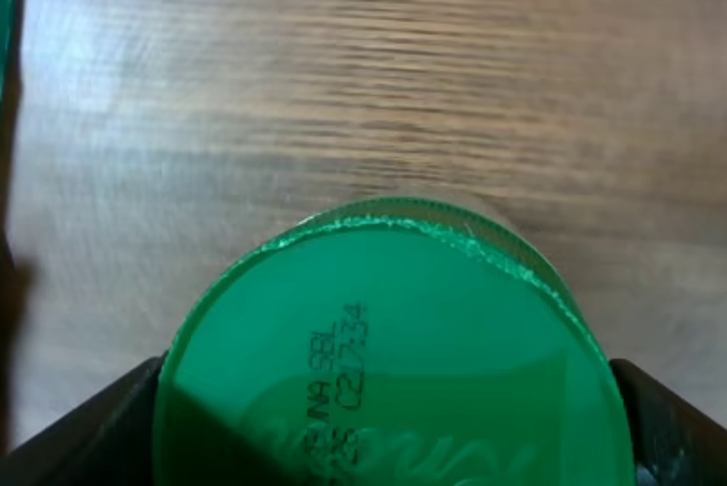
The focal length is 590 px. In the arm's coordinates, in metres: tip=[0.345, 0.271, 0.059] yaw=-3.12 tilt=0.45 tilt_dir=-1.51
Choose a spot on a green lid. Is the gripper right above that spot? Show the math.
Green lid: at (388, 374)
Spot straight below the gripper: (387, 388)
Gap right in the picture ≈ 0.001 m
Gap up in the picture ≈ 0.009 m
Picture right, in the arm's axes = (cos(yaw), sin(yaw)) = (cos(-3.12), sin(-3.12)) = (-1.000, -0.022)
Picture up, in the arm's axes = (-sin(yaw), cos(yaw)) = (0.022, -1.000)
Move = gap right × picture right + gap up × picture up = 0.001 × (-1.000, -0.022) + 0.009 × (0.022, -1.000) = (-0.001, -0.009) m
New position = tip + move = (0.345, 0.271) + (-0.001, -0.009) = (0.344, 0.262) m
Distance to move = √((-0.001)² + (-0.009)²) = 0.009 m
Lined up (within 0.02 m)? 0.009 < 0.02, so yes
